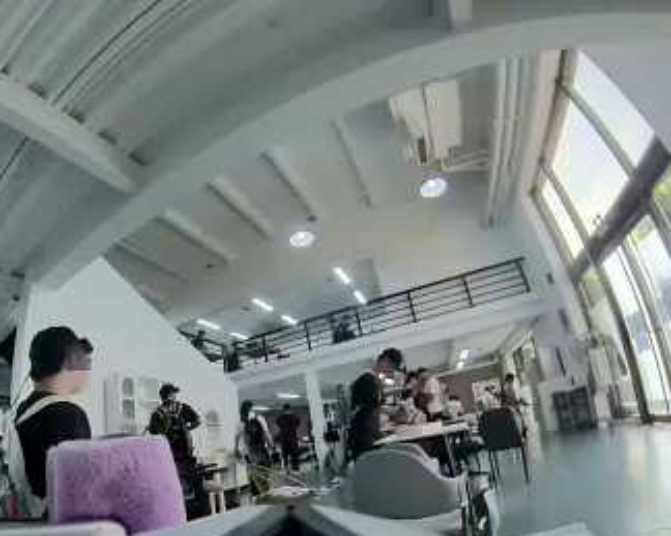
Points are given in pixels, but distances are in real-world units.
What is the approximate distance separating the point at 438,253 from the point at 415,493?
6.398 m

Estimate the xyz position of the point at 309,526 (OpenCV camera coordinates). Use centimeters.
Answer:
(-0.6, 7.9, 7.6)

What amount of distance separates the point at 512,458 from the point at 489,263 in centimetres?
441.8

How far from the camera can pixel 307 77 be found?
4.958ft

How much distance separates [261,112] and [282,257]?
5.664 metres

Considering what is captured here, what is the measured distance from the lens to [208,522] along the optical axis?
0.233 ft

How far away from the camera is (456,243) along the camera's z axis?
691.5cm

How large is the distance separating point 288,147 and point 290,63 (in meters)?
4.025

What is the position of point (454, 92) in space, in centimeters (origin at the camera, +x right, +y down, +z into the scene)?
(182.0, -272.8, 465.6)

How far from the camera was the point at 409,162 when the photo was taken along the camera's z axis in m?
6.151

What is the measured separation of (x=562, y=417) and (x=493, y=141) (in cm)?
478.5

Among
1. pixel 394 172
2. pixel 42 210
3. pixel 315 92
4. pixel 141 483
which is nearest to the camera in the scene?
pixel 141 483

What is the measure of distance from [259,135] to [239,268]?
230.14 inches

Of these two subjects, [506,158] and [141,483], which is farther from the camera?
[506,158]

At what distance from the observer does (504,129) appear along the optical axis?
4.896m

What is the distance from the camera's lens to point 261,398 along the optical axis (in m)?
6.139

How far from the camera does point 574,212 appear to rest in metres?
4.657

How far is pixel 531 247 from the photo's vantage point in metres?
6.023

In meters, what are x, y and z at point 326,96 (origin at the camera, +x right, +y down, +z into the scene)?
(-0.030, -0.839, 1.508)

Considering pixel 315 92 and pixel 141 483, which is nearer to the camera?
pixel 141 483

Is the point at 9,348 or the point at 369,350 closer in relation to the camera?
the point at 9,348

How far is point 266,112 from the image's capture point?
1.526m

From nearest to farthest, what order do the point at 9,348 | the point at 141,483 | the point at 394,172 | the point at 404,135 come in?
1. the point at 141,483
2. the point at 9,348
3. the point at 404,135
4. the point at 394,172
